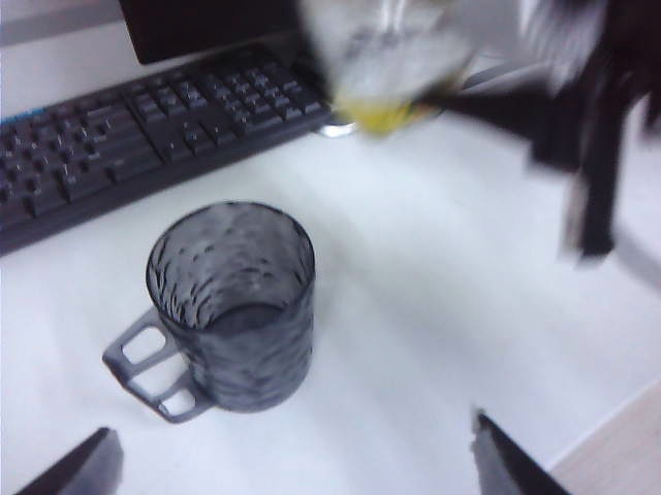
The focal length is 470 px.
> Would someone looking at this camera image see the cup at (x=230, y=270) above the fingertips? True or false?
True.
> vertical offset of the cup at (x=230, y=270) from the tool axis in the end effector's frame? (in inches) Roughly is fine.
The TCP, moving up or down in gripper coordinates to center on the cup at (x=230, y=270), needs to go 3 in down.
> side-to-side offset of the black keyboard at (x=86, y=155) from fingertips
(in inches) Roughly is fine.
For the black keyboard at (x=86, y=155): 8 in to the left.
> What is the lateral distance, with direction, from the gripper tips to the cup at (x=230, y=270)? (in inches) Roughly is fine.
2 in to the left or so.
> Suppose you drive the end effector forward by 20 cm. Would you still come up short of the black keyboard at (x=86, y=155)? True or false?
True.
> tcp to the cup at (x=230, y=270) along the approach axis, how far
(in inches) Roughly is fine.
The cup at (x=230, y=270): 7 in.
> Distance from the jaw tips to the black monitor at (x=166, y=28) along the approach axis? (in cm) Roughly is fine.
31 cm from the fingertips.
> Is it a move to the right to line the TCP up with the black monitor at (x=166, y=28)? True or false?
False.
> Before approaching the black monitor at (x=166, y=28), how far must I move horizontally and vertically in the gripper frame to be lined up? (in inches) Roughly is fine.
In the gripper's own frame, pointing the fingers straight at the black monitor at (x=166, y=28) calls for a shift of 5 in to the left and 2 in up.
